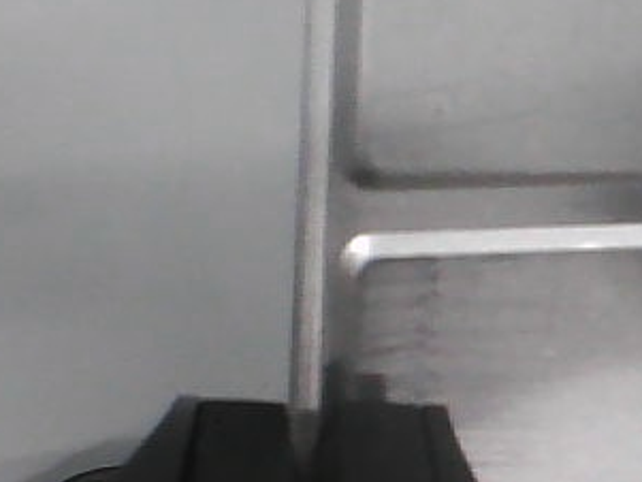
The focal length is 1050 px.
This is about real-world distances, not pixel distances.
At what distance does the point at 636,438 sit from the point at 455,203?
1.94 inches

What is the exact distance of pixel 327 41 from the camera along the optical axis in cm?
13.8

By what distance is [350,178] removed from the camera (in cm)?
14.7

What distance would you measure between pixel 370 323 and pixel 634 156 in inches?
1.79

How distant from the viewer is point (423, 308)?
0.500 feet

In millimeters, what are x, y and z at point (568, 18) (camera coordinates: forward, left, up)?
(147, -34, 31)

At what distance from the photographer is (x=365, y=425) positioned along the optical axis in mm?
110

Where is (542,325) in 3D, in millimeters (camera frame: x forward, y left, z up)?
(158, -33, -13)

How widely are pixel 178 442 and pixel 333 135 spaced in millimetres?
56

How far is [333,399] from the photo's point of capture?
11.6 cm

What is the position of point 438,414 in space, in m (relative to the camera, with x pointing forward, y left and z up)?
(0.114, -0.013, -0.019)

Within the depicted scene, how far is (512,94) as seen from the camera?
0.487 ft

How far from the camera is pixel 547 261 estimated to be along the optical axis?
155 mm

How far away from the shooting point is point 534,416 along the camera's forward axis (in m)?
0.161

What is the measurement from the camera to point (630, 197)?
0.157 meters
